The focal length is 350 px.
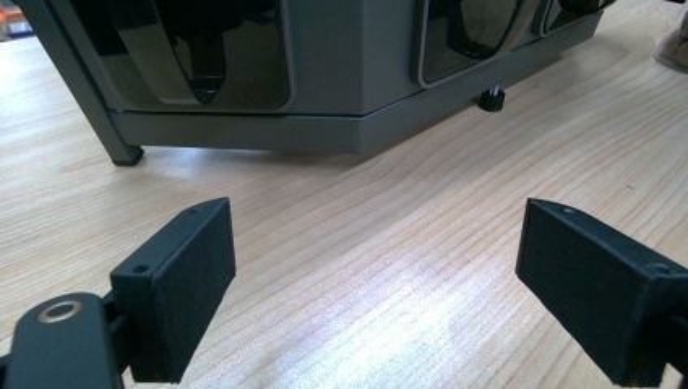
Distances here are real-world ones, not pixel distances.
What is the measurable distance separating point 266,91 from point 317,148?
33 millimetres

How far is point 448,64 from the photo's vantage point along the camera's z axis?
15.6 centimetres

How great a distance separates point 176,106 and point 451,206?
127mm

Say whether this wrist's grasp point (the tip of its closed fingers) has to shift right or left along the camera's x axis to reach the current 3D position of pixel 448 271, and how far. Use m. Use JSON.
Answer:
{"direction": "right", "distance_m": 0.030}

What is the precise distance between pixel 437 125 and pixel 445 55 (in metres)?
0.06

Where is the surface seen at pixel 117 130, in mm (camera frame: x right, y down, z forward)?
(-104, -30, 161)

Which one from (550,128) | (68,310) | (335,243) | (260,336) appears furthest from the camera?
(550,128)

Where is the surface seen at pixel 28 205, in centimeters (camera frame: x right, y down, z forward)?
(-14.0, 0.4, 15.5)

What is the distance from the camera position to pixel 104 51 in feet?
0.43

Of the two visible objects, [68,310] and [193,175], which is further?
[193,175]

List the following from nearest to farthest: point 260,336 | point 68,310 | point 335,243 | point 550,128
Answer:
point 68,310, point 260,336, point 335,243, point 550,128

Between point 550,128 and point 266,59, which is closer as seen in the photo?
point 266,59

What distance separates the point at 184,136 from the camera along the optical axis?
0.524ft

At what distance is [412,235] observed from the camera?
5.71 inches

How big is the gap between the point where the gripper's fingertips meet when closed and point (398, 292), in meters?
0.03

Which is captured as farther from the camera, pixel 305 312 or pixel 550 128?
pixel 550 128

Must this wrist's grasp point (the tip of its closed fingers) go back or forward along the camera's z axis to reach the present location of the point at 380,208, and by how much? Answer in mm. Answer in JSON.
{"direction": "forward", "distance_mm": 43}

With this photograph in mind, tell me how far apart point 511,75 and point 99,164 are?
0.24 meters

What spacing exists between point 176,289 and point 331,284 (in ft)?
0.23

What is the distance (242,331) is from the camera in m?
0.12

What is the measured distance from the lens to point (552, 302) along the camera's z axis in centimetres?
7.7

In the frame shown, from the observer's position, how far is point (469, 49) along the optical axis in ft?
0.51

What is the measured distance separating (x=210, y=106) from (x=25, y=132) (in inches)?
5.40

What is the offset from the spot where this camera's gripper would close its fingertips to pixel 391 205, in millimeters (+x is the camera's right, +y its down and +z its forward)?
(12, -3, 45)

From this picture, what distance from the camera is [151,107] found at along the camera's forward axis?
14.9cm

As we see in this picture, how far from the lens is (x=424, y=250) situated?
14.0cm

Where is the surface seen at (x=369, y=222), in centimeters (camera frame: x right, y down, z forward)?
(1.1, 1.2, 15.0)
